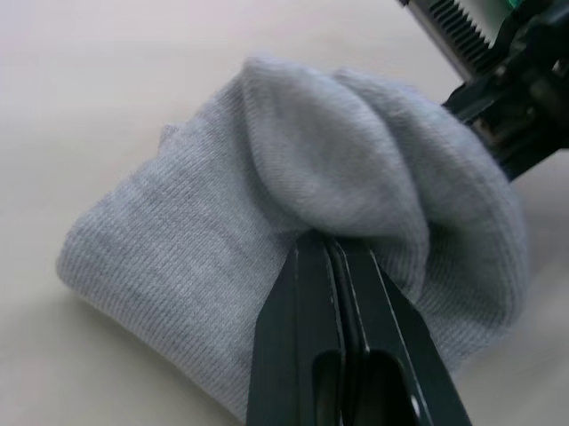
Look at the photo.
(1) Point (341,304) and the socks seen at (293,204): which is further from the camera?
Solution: the socks seen at (293,204)
